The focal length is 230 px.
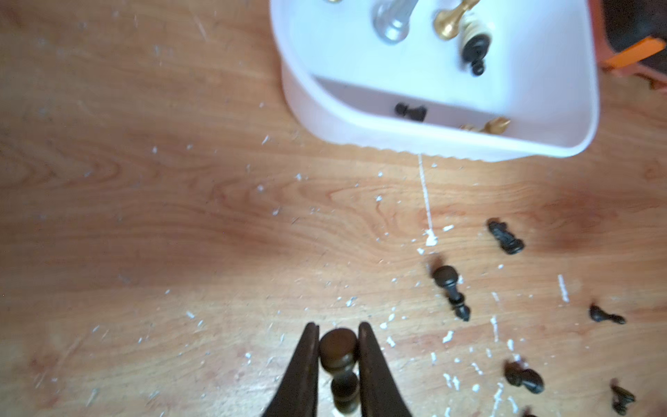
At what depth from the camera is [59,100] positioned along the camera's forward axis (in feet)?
0.422

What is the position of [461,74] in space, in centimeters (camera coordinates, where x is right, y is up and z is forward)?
(11.7, 11.2, 22.1)

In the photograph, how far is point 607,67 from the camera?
0.974ft

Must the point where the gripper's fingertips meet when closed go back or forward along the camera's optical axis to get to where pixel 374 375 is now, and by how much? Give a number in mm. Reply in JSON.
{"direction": "back", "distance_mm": 28}

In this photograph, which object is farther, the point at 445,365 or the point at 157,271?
the point at 445,365

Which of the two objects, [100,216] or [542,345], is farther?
[542,345]

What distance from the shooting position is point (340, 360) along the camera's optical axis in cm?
7.9

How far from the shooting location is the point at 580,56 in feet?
0.616

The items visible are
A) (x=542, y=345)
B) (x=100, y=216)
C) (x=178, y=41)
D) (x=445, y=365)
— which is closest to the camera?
(x=100, y=216)

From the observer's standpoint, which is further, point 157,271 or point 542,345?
point 542,345

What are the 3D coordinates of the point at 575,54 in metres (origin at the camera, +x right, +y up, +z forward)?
(0.195, 0.113, 0.191)

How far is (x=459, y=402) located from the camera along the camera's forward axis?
7.51 inches

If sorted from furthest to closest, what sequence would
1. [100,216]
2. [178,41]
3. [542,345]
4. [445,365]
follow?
[542,345]
[445,365]
[178,41]
[100,216]

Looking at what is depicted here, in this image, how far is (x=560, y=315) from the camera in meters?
0.239

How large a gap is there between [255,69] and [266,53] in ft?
0.049

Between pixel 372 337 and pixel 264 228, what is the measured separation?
99mm

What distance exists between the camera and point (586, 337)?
0.815 feet

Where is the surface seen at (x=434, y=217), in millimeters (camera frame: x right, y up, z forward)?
(83, -13, 201)

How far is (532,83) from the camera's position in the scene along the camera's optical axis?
21.9 cm

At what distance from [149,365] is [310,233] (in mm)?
113

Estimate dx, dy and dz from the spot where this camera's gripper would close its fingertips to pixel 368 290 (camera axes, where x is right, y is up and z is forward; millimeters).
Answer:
(23, -12, 80)

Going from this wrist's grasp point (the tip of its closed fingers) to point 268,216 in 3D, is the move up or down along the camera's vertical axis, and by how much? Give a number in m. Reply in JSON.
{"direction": "up", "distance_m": 0.041}

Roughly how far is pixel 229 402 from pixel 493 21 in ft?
1.201

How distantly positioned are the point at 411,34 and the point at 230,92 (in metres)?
0.160

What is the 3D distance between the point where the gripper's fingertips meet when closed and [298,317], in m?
0.071

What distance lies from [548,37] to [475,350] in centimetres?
26.5

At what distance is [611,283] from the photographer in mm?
271
